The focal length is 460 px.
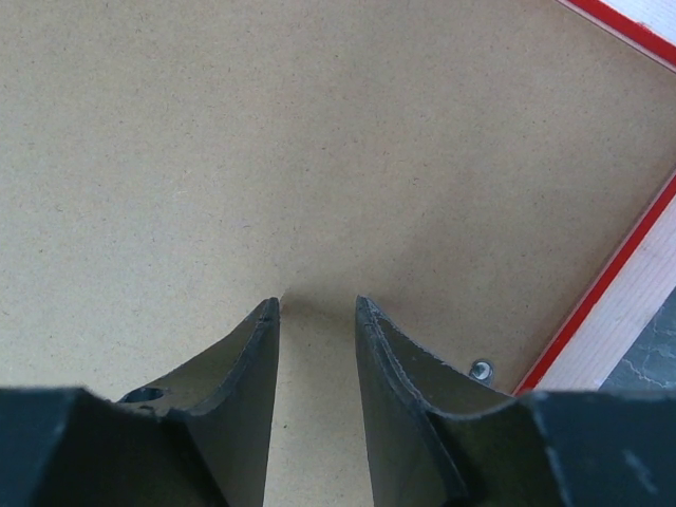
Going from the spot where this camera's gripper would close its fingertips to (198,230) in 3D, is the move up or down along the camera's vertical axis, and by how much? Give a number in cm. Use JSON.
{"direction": "up", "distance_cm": 2.6}

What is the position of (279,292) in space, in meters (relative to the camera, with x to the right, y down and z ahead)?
(-0.020, 0.013, 0.156)

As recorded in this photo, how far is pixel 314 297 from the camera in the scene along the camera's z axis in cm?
15.6

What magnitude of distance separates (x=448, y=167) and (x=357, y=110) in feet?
0.115

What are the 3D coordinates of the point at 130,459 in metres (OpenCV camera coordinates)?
(-0.019, 0.019, 0.040)

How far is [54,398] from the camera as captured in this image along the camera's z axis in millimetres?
33

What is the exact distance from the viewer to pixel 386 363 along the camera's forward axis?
0.295ft

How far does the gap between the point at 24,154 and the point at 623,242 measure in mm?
206

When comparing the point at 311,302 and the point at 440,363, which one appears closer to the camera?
the point at 440,363

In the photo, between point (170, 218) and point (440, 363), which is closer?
point (440, 363)

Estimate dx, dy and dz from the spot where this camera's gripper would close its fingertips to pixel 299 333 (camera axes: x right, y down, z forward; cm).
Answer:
(-0.6, 1.0, 0.8)

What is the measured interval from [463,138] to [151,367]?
133 millimetres

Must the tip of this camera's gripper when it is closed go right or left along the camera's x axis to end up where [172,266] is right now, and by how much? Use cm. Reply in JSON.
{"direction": "left", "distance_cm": 5.1}

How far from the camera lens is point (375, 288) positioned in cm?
15.5

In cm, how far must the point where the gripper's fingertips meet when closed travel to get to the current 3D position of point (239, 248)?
3.4

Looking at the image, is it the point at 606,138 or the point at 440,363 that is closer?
the point at 440,363

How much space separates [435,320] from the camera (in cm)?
15.5

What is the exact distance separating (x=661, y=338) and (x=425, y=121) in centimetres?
11.0

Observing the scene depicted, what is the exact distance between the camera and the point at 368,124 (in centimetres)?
15.1

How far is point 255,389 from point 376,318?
42 millimetres

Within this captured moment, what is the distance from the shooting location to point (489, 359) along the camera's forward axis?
155 mm

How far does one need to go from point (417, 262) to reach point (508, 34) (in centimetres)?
7.9

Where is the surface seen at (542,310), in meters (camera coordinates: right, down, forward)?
(0.067, 0.019, 0.153)

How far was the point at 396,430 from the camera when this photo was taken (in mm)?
68

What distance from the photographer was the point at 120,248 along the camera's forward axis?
15.7 centimetres
